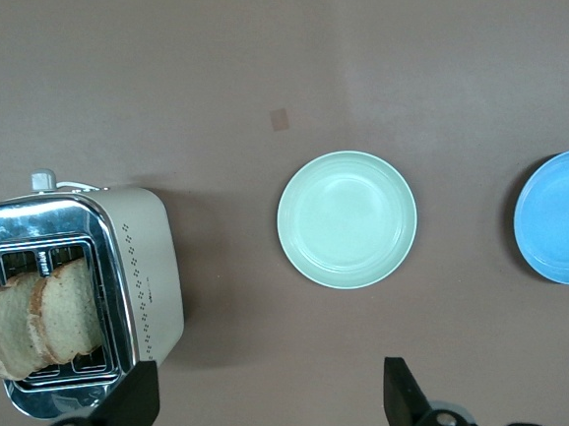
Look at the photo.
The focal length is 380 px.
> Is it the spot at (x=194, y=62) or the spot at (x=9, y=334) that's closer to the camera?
The spot at (x=9, y=334)
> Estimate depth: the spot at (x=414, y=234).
542mm
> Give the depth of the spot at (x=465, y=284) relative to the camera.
566mm
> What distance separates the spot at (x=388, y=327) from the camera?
579mm
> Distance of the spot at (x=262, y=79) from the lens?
550mm
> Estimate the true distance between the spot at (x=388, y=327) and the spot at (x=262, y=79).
416mm
